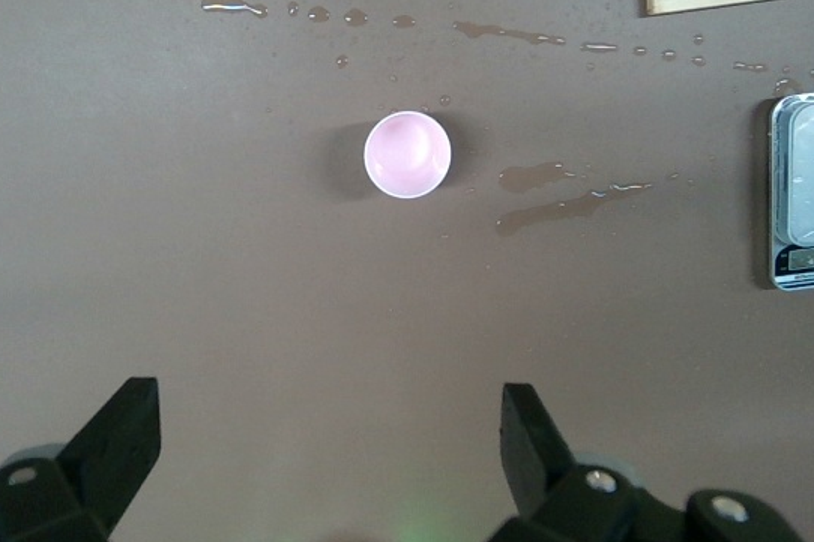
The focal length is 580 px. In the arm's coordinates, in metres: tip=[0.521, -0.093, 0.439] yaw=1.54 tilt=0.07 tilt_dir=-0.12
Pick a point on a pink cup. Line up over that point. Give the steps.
Pink cup: at (409, 147)
Going straight down, the gripper lands at: (361, 188)
Gap right in the image ≈ 0.049 m
Gap up in the image ≈ 0.043 m
Image right, in the arm's axes = (cos(yaw), sin(yaw)) = (cos(1.54), sin(1.54)) = (0.031, 1.000)
Image up, in the arm's axes = (-sin(yaw), cos(yaw)) = (-1.000, 0.031)
Move = gap right · image right + gap up · image up = 0.049 · (0.031, 1.000) + 0.043 · (-1.000, 0.031) = (-0.041, 0.050) m
Target = tip + move = (0.521, -0.093) + (-0.041, 0.050) = (0.480, -0.043) m
Length of the move = √((-0.041)² + 0.050²) = 0.065 m
Already lined up (within 0.02 m)? 0.065 ≥ 0.02, so no
